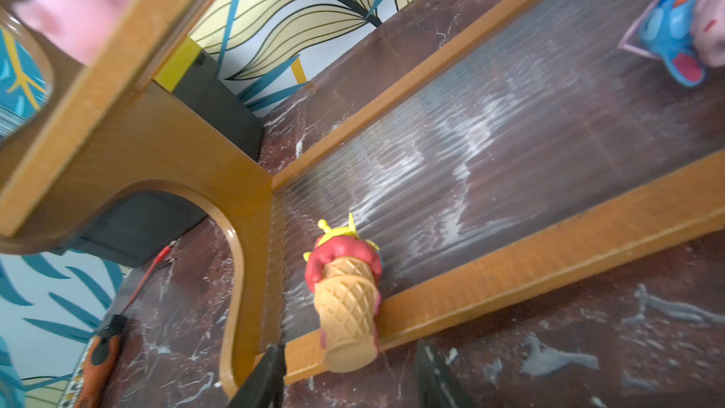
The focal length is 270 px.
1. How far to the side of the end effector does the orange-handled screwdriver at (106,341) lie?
Left: 32.4 cm
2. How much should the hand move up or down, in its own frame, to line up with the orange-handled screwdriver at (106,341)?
Down: 22.4 cm
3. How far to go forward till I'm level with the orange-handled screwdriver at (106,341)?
17.8 cm
